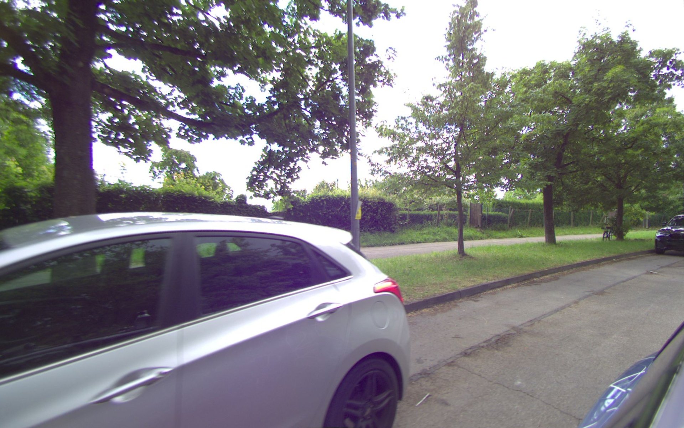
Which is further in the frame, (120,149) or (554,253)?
(554,253)

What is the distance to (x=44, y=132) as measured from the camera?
9.77 meters

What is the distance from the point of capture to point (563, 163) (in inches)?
591

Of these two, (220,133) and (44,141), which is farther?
(44,141)

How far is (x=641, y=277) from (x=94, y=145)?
1157cm

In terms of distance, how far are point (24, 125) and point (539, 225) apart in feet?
113

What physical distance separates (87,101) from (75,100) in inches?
6.3

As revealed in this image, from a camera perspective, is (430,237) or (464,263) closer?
(464,263)

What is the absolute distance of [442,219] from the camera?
2246 centimetres

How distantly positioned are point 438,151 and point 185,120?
21.2 feet

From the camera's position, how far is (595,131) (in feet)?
59.8

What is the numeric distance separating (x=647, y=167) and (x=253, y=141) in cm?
1723

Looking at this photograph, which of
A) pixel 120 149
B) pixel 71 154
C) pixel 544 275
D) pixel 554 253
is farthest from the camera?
pixel 554 253

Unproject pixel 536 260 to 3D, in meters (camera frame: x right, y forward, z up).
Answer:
(5.58, 9.91, -1.36)

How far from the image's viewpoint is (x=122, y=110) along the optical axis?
5.86 m

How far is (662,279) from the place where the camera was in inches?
331

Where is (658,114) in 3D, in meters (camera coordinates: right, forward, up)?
(12.51, 13.76, 3.57)

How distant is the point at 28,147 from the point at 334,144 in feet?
61.7

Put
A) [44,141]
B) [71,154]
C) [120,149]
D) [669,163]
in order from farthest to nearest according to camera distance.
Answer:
[669,163] → [44,141] → [120,149] → [71,154]

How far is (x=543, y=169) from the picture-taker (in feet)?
46.4

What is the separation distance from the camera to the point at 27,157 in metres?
18.5

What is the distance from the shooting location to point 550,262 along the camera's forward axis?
9692 millimetres

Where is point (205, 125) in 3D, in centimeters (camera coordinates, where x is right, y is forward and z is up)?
(-229, 615, 141)
